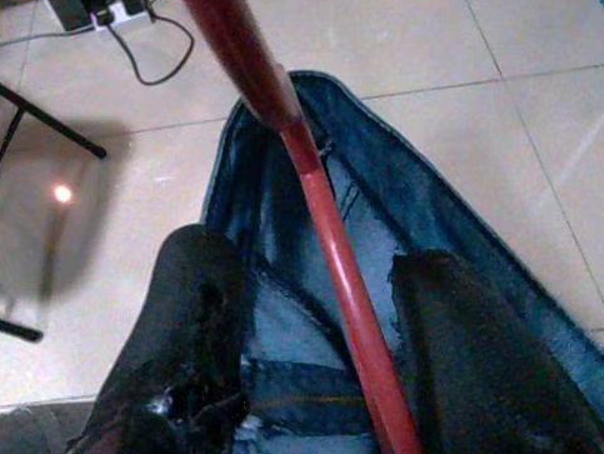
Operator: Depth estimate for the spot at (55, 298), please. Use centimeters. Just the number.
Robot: 90.0
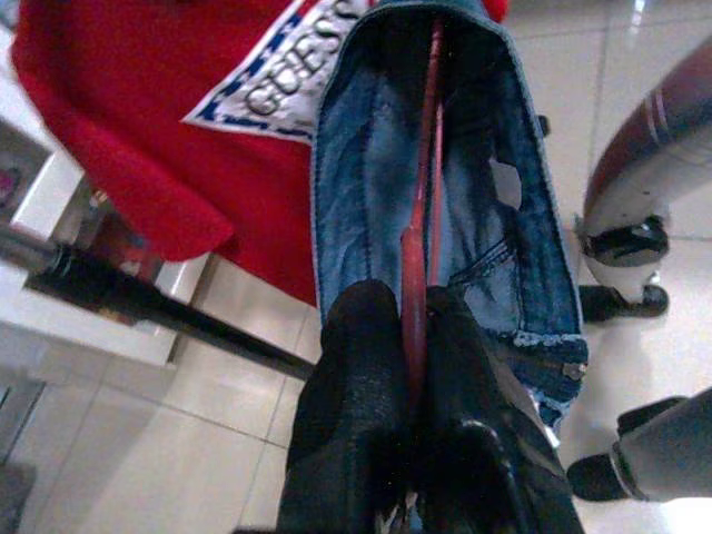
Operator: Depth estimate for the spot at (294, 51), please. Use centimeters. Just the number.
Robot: 41.1
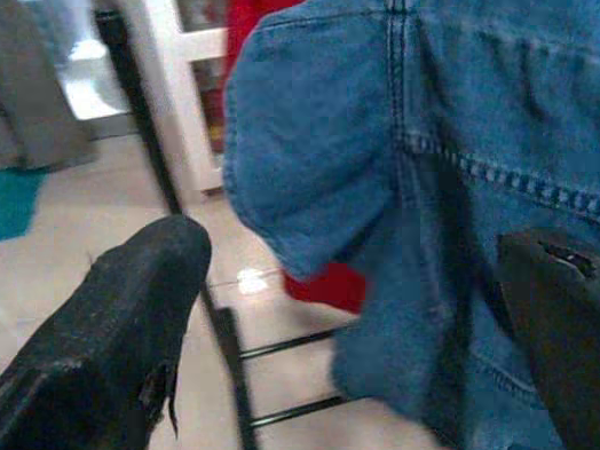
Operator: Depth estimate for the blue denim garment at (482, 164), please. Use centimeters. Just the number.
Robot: 23.5
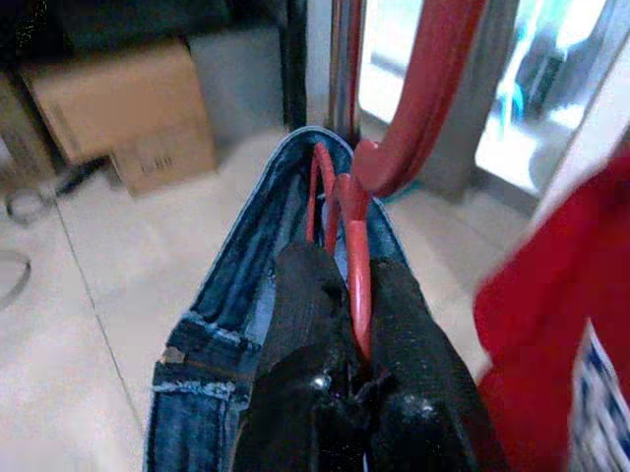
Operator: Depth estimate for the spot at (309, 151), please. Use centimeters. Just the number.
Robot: 21.5
